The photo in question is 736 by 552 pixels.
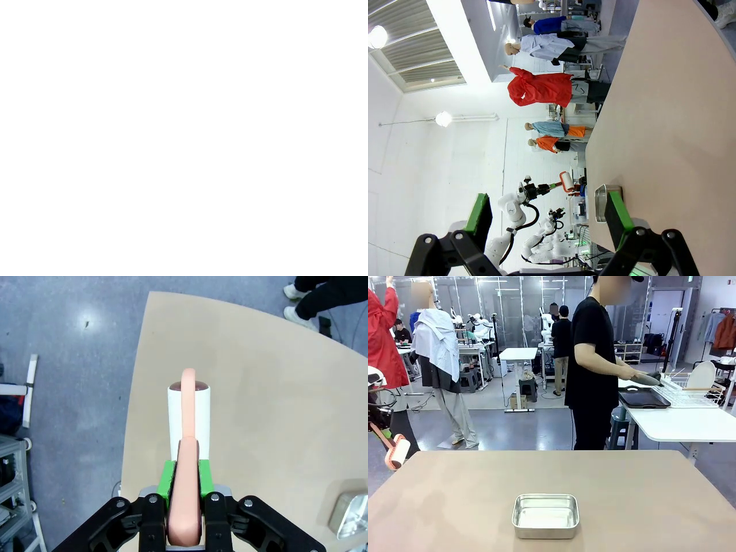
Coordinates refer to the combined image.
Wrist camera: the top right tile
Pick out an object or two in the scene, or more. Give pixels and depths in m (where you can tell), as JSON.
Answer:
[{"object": "tin", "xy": [601, 202]}, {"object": "table", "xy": [667, 114], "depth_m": 0.358}]

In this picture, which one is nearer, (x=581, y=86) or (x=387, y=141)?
(x=581, y=86)

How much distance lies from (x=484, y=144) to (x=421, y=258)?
5295 mm

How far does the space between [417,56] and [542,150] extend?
152.16 inches

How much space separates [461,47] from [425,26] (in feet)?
3.147

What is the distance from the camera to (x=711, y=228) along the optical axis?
21.1 cm

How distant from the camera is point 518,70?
2.659 metres

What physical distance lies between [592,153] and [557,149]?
4.141m

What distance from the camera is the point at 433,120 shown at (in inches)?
196.64

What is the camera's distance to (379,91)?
3349mm

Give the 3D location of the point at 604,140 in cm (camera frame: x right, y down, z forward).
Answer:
(21.8, -0.6, 85.9)

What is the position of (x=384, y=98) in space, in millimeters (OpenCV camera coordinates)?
(-3782, -974, 3512)

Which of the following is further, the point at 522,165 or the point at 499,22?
the point at 522,165

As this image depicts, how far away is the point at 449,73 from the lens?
4359mm

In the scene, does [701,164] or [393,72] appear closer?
[701,164]

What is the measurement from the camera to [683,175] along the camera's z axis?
303 mm

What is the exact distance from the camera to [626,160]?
604 mm

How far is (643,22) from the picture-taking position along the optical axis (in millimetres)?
410
